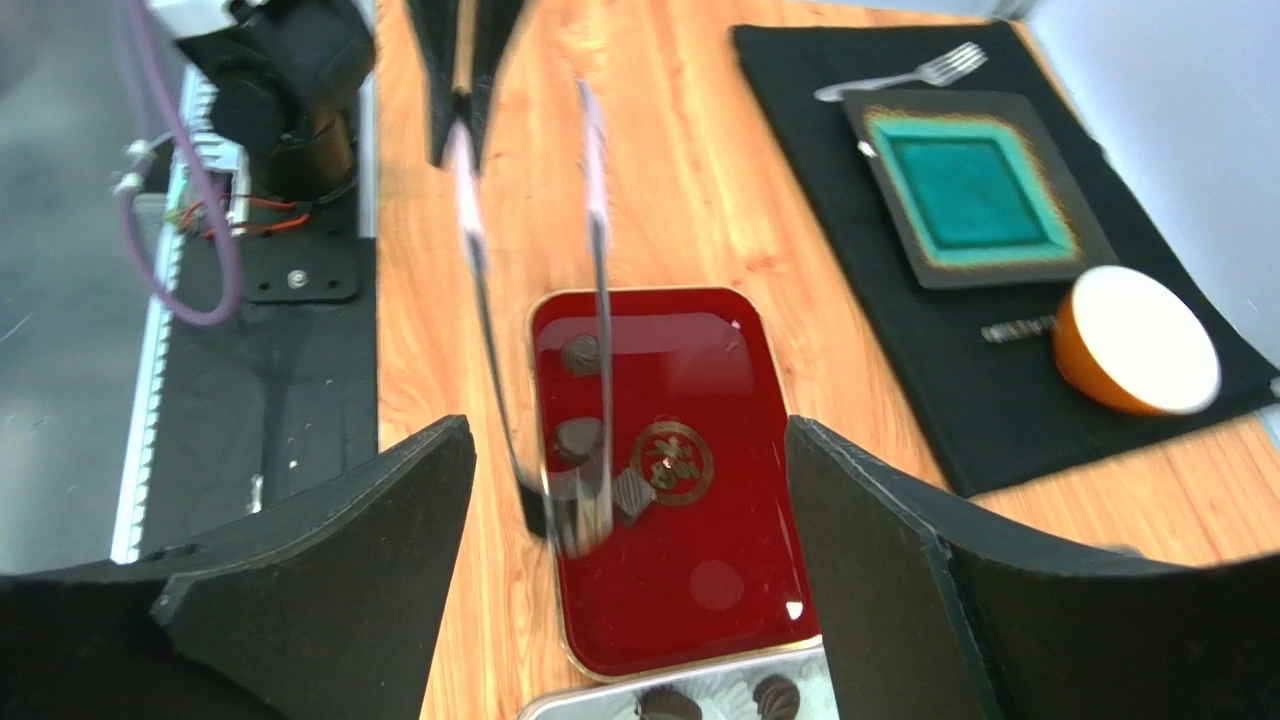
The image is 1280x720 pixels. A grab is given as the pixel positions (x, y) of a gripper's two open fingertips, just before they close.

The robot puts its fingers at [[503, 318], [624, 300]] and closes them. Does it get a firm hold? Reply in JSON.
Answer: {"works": false, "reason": "off_balance"}

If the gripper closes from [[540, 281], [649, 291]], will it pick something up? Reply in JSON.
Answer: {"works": false, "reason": "off_balance"}

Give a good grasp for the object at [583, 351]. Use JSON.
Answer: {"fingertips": [[510, 358], [626, 352]]}

